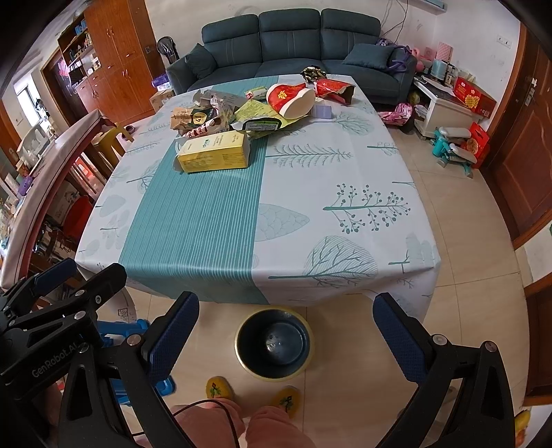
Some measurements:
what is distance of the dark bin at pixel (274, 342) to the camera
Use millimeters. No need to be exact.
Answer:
Approx. 788 millimeters.
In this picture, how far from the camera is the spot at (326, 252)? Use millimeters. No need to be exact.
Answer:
Approx. 251 millimeters.
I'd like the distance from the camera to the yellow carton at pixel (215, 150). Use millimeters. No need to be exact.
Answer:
Approx. 304 millimeters.
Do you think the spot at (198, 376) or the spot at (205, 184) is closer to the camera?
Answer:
The spot at (205, 184).
